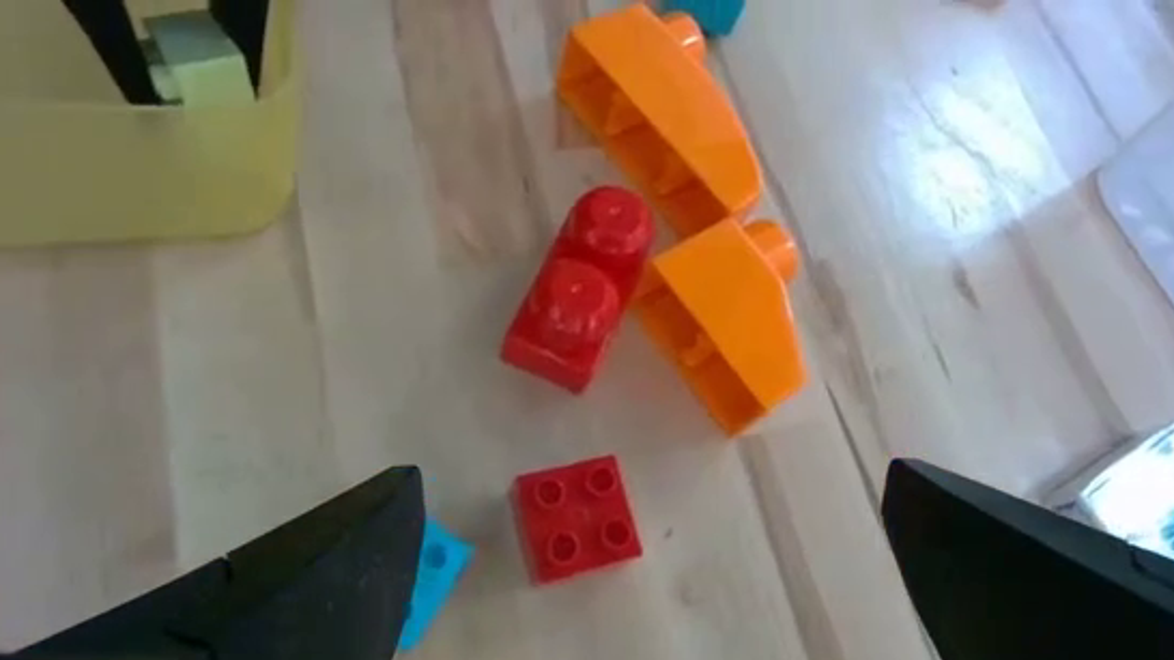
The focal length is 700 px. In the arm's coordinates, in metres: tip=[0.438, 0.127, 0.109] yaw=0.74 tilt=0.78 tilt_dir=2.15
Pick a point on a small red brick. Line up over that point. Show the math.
Small red brick: pixel (575, 519)
Where the gripper would land: (577, 595)
Gap right in the image ≈ -0.004 m
Gap up in the image ≈ 0.019 m
Image right, in the arm's axes = (cos(yaw), sin(yaw)) = (cos(0.74), sin(0.74)) = (0.738, 0.674)
Image up, in the arm's axes = (-sin(yaw), cos(yaw)) = (-0.674, 0.738)
Move = gap right * image right + gap up * image up = -0.004 * (0.738, 0.674) + 0.019 * (-0.674, 0.738) = (-0.016, 0.011) m
Goal = tip + move = (0.438, 0.127) + (-0.016, 0.011) = (0.422, 0.138) m
Length of the move = sqrt((-0.016)^2 + 0.011^2) = 0.019 m
Lined up before moving (within 0.02 m)? 0.019 < 0.02, so yes
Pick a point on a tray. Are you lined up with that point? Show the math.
Tray: pixel (95, 149)
Where the gripper would land: (577, 595)
Gap right in the image ≈ -0.137 m
Gap up in the image ≈ 0.101 m
Image right, in the arm's axes = (cos(yaw), sin(yaw)) = (cos(0.74), sin(0.74)) = (0.738, 0.674)
Image up, in the arm's axes = (-sin(yaw), cos(yaw)) = (-0.674, 0.738)
Move = gap right * image right + gap up * image up = -0.137 * (0.738, 0.674) + 0.101 * (-0.674, 0.738) = (-0.169, -0.018) m
Goal = tip + move = (0.438, 0.127) + (-0.169, -0.018) = (0.269, 0.109) m
Length of the move = sqrt((-0.169)^2 + (-0.018)^2) = 0.170 m
Lined up (within 0.02 m)? 0.170 >= 0.02, so no
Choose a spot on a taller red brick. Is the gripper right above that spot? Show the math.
Taller red brick: pixel (579, 291)
Where the gripper would land: (577, 595)
Gap right in the image ≈ -0.007 m
Gap up in the image ≈ 0.085 m
Image right, in the arm's axes = (cos(yaw), sin(yaw)) = (cos(0.74), sin(0.74)) = (0.738, 0.674)
Image up, in the arm's axes = (-sin(yaw), cos(yaw)) = (-0.674, 0.738)
Move = gap right * image right + gap up * image up = -0.007 * (0.738, 0.674) + 0.085 * (-0.674, 0.738) = (-0.062, 0.058) m
Goal = tip + move = (0.438, 0.127) + (-0.062, 0.058) = (0.376, 0.185) m
Length of the move = sqrt((-0.062)^2 + 0.058^2) = 0.085 m
Lined up (within 0.02 m)? 0.085 >= 0.02, so no
